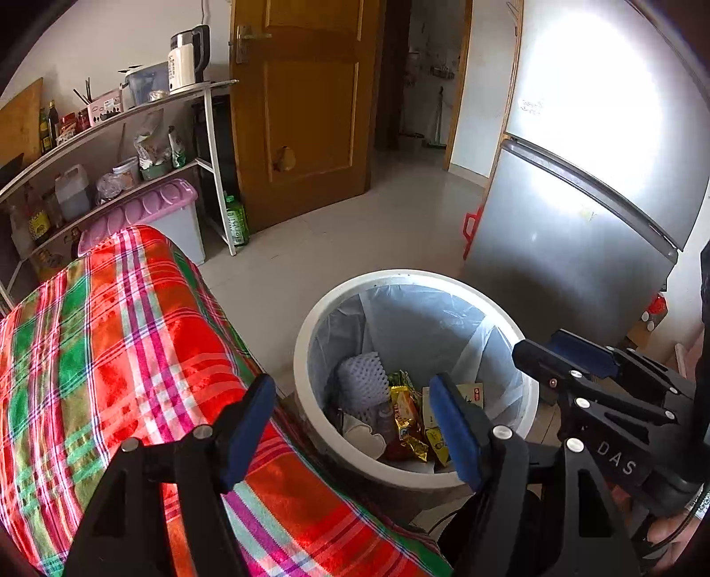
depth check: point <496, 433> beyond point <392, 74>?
No.
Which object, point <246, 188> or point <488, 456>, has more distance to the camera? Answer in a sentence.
It's point <246, 188>.
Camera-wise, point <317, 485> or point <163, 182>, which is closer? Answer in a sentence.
The closer one is point <317, 485>.
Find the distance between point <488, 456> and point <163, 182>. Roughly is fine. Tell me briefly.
About 136 cm, straight-line.
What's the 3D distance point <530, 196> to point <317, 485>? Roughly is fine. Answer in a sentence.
It's about 62 cm.
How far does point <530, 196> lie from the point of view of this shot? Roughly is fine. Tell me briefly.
Close to 46 cm.
